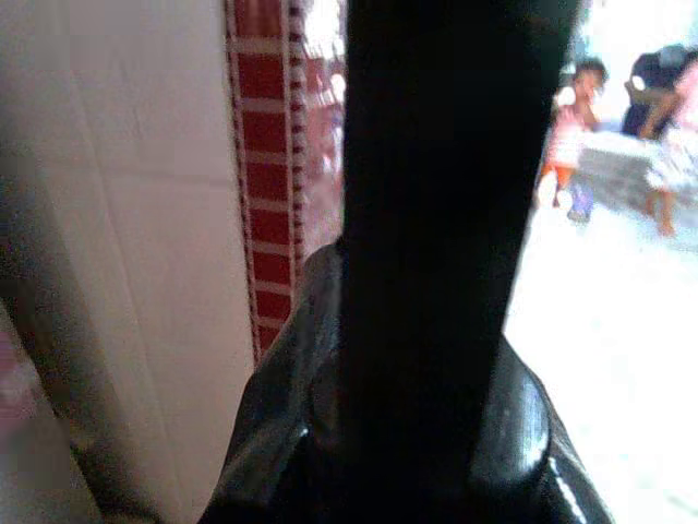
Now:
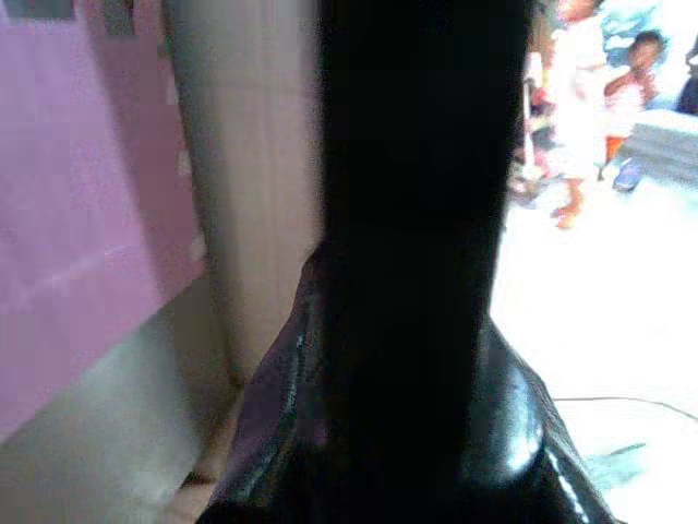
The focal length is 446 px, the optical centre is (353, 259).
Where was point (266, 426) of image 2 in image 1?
on the gripper
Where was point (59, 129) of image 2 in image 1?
out of view
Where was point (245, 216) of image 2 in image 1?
[106, 319]
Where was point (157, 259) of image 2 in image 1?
out of view
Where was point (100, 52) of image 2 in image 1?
out of view
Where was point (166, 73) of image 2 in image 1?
out of view
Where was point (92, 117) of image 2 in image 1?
out of view
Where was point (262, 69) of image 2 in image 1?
[91, 142]
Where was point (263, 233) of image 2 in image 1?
[131, 338]
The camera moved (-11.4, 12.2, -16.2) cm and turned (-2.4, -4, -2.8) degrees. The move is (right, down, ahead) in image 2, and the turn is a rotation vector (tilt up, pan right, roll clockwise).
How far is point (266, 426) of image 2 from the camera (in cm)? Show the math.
Same point in image 1: it moves with the camera, so can't triangulate
Estimated depth ≈ 6.1 cm
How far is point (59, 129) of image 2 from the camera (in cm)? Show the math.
Same point in image 1: out of view, so can't triangulate
Estimated depth ≈ 46.5 cm
